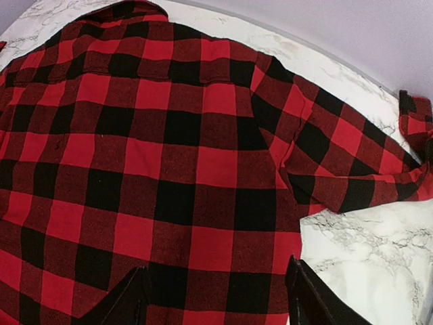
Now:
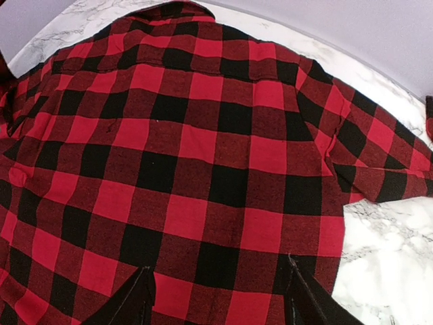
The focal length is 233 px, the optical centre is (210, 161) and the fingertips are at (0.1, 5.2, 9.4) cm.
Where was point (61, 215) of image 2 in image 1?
[19, 236]
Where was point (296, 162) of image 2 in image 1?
[248, 173]
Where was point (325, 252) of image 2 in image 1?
[280, 270]
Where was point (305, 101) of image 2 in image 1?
[261, 104]
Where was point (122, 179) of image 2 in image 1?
[71, 198]
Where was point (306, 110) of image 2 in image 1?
[261, 114]
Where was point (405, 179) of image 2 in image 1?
[372, 185]
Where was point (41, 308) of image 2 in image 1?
out of view
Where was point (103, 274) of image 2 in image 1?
[62, 294]
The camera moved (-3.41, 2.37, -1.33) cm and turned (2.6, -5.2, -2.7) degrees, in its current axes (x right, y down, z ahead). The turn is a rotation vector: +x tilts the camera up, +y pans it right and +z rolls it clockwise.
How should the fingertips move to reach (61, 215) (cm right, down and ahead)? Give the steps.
Match in image 1: (19, 236)
Lens distortion: too large to triangulate
Estimated depth ≈ 22.3 cm
Right of the camera ≈ -17.0 cm
Down from the camera ≈ 6.1 cm
From the fingertips = (right, down, depth) − fingertips = (-17.0, 6.1, 22.3) − (0.1, 5.2, 9.4) = (-17.1, 0.9, 12.9) cm
Between the fingers? no
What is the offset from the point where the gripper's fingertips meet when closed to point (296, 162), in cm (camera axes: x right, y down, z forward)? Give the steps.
Match in image 1: (248, 173)
Lens distortion: too large to triangulate
Estimated depth ≈ 23.5 cm
Right of the camera ≈ 9.0 cm
Down from the camera ≈ 0.1 cm
From the fingertips = (right, down, depth) − fingertips = (9.0, 0.1, 23.5) − (0.1, 5.2, 9.4) = (8.9, -5.1, 14.1) cm
Between the fingers? no
